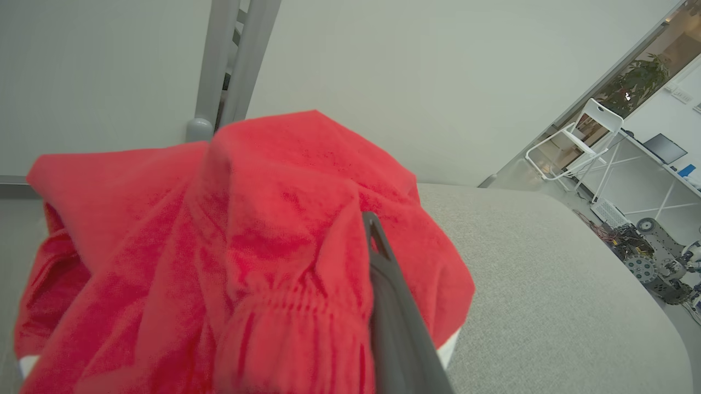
**how far point x=623, y=249 from point x=614, y=130
I need it in cm. Round it. Write numbers in words.**
Ninety-seven centimetres

**what is distance of point x=614, y=130 to the camera
I need it in cm. Round it. Write numbers in words.**
Two hundred one centimetres

**Find the distance between point x=541, y=18 and the camera. I need it in cm. Round it. Write numbers in words.**
Fifty-four centimetres

**Quick one: point x=505, y=23 or point x=589, y=377, which is farther out from the camera?**
Point x=505, y=23

**How far is point x=91, y=102 from me, looking through this camera? I need it in cm. Round it. Write numbers in words.**
Thirty-seven centimetres

**please estimate depth for point x=623, y=249
I need it in cm. Round it. Write numbers in words.**
Two hundred eight centimetres

